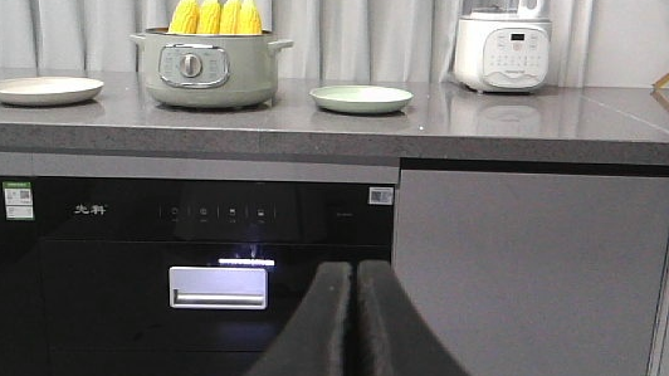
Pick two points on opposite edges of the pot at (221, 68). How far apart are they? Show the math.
True size ≈ 23.9 cm
Endpoints: (142, 66), (277, 71)
Size in the image = √((277 − 142)² + (71 − 66)²) = 135 px
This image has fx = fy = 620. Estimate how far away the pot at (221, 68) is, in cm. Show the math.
Distance = focal length × true size ÷ size in the image = 620 × 23.9 ÷ 135 = 109.8 cm
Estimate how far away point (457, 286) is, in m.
1.064
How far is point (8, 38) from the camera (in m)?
1.578
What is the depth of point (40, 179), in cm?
101.0
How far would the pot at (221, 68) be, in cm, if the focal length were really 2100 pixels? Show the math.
Distance = focal length × true size ÷ size in the image = 2100 × 23.9 ÷ 135 = 371.8 cm
